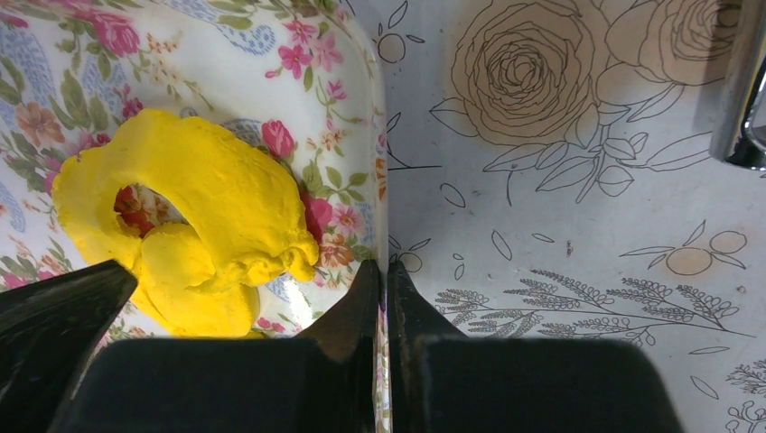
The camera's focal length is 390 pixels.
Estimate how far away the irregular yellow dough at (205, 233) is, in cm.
14.5
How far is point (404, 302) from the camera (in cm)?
9.9
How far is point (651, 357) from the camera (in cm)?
14.0
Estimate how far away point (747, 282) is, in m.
0.117
